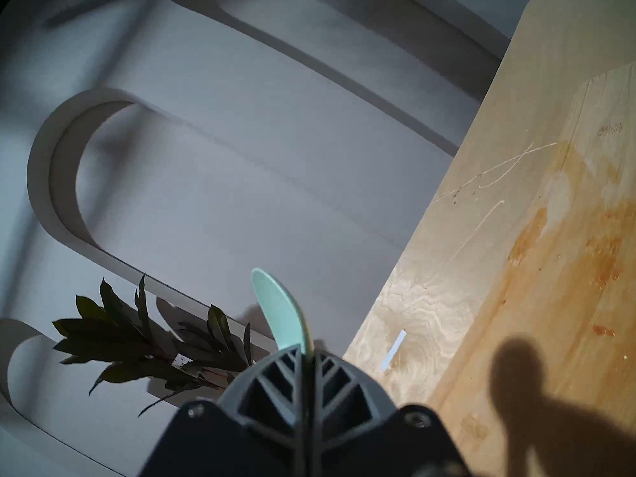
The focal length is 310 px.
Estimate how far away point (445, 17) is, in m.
1.548
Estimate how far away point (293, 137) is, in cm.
142.9
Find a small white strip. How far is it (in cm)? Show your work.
Position in the image: (393, 351)
Edges: (381, 370), (404, 330)
Size in the image = √((404 - 381)² + (370 - 330)²) = 46 px
True size ≈ 4.5 cm
Depth = focal length · true size / size in the image = 310 · 4.5 / 46 = 30.3 cm
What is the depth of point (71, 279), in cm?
141.4
